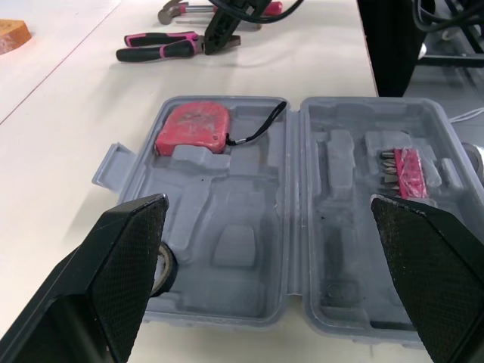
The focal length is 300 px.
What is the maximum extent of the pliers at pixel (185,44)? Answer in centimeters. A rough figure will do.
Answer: 10
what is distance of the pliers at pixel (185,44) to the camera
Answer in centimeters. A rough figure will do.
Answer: 36
